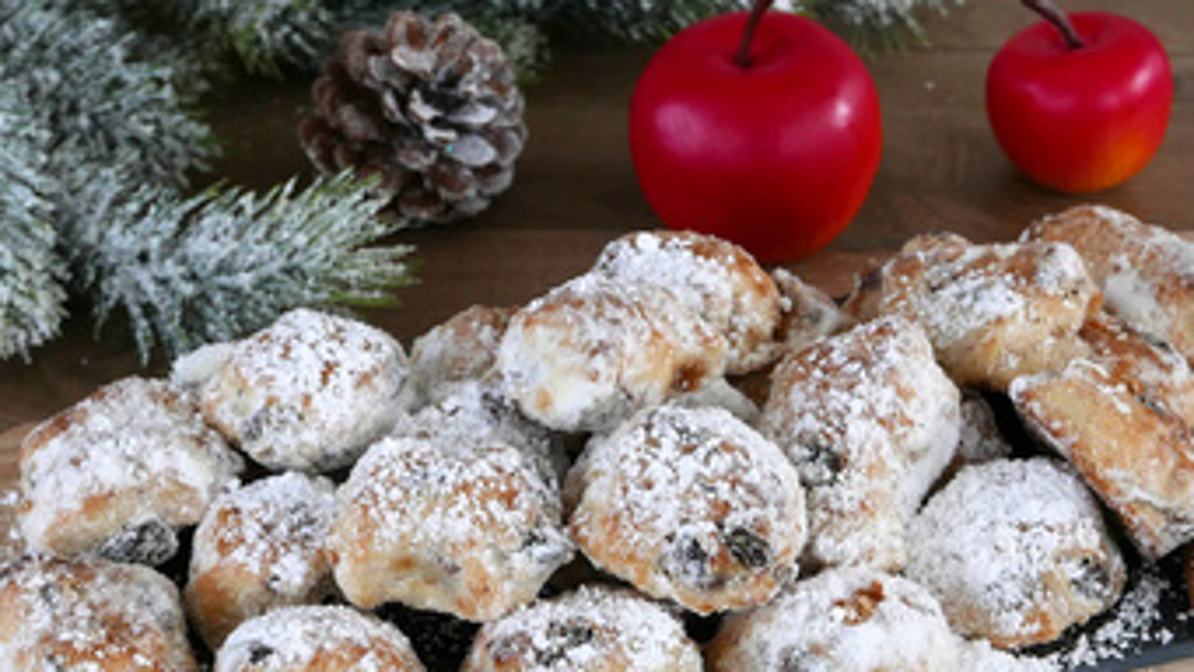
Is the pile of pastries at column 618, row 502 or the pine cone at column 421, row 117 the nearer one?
Measured from the camera, the closer of the pile of pastries at column 618, row 502 and the pine cone at column 421, row 117 is the pile of pastries.
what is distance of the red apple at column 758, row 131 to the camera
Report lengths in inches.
Measured from the camera, the red apple at column 758, row 131 is 28.4 inches away.
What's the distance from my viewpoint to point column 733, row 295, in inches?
Point column 733, row 295 appears at a camera distance of 25.2 inches.
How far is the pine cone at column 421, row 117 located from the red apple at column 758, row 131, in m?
The Euclidean distance from the pine cone at column 421, row 117 to the red apple at column 758, row 131 measures 0.078 meters.
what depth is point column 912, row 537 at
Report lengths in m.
The camera is separated from point column 912, row 537 by 0.620 meters.
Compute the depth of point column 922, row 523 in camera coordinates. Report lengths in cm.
Point column 922, row 523 is at a depth of 62.1 centimeters.
